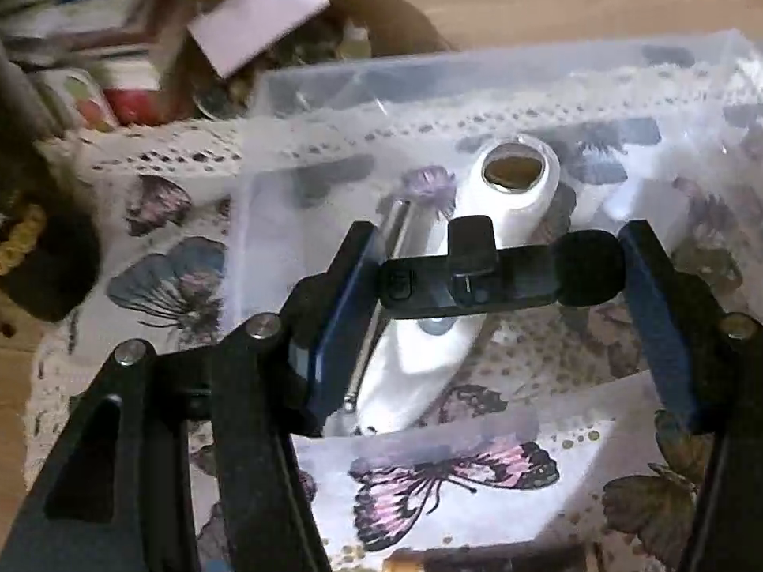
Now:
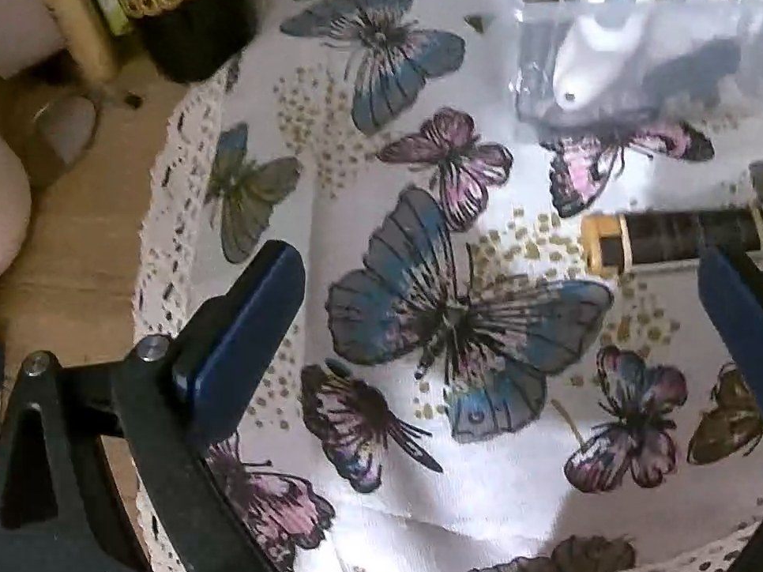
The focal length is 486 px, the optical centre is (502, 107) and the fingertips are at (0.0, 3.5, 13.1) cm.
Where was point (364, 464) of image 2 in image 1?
out of view
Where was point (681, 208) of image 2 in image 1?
[506, 543]
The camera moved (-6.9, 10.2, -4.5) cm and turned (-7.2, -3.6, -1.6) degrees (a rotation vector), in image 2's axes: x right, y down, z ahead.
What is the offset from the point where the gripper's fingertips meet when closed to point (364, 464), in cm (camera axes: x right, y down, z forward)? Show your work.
Same point in image 1: out of view, so can't triangulate
Depth by eye ≈ 11.5 cm
Right of the camera ≈ -4.2 cm
Down from the camera ≈ 10.9 cm
Offset = (right, down, depth) - fingertips = (-4.2, 10.9, 11.5) - (0.0, 3.5, 13.1) = (-4.2, 7.4, -1.6) cm
Between the fingers? no
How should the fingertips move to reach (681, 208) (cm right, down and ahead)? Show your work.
Same point in image 1: (506, 543)
Lens distortion: too large to triangulate
Depth by eye ≈ 18.7 cm
Right of the camera ≈ 7.4 cm
Down from the camera ≈ 4.1 cm
Offset = (right, down, depth) - fingertips = (7.4, 4.1, 18.7) - (0.0, 3.5, 13.1) = (7.4, 0.6, 5.6) cm
Between the fingers? no
